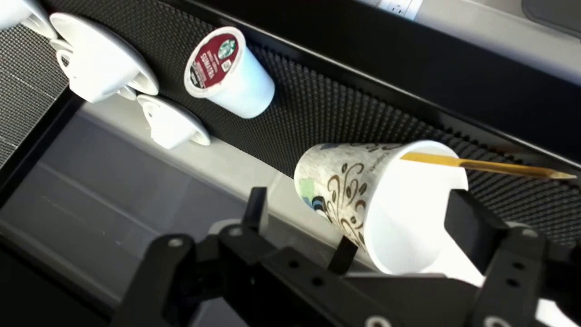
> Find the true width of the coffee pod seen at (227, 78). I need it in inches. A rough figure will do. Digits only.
2
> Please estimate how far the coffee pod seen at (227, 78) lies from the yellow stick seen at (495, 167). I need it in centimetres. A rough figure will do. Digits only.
17
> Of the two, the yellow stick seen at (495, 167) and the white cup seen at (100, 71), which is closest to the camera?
yellow stick
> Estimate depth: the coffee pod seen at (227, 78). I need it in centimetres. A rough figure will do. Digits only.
20
